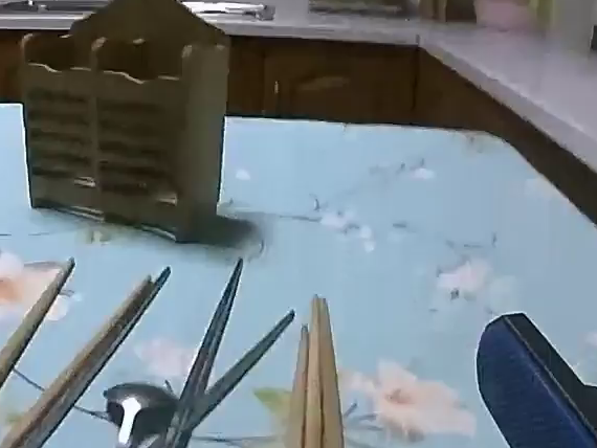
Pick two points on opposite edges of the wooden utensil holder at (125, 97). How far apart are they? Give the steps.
Real size ≈ 15.8 cm
Opposite edges: (22, 99), (226, 111)
Apparent size = √((226 - 22)² + (111 - 99)²) = 204 px
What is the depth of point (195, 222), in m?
0.47
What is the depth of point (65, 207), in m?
0.50
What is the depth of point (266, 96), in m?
1.50
